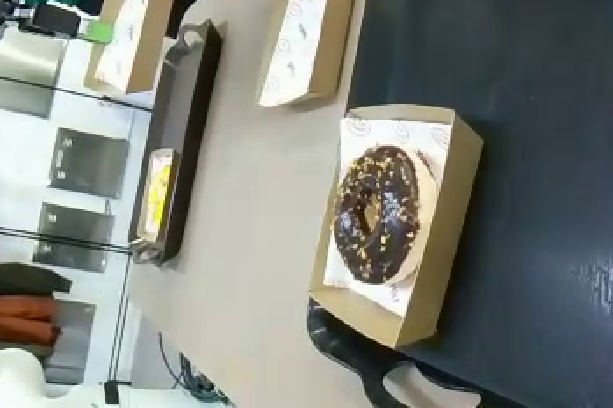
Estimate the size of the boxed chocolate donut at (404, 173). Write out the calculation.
Actual span ≈ 15.0 cm
Opposite edges: (365, 334), (418, 106)
Span in the image = √((418 − 365)² + (334 − 106)²) = 234 px
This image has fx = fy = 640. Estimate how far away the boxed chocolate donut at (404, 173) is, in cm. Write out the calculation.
Depth = focal length × actual span ÷ span in the image = 640 × 15.0 ÷ 234 = 41.0 cm
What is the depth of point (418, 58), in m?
0.445
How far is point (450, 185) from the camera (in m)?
0.365
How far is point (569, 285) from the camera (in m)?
0.298
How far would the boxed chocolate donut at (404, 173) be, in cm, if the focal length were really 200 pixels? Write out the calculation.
Depth = focal length × actual span ÷ span in the image = 200 × 15.0 ÷ 234 = 12.8 cm
